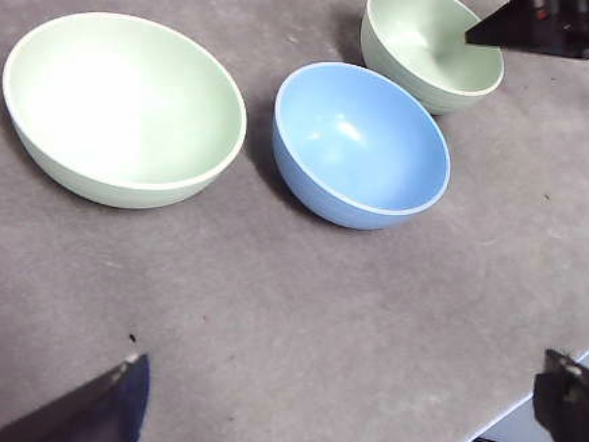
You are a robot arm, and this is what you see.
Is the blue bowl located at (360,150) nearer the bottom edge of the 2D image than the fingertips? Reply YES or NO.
NO

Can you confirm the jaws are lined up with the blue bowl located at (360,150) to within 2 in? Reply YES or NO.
YES

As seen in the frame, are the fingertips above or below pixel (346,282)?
below

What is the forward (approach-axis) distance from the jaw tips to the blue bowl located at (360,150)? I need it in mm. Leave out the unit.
374

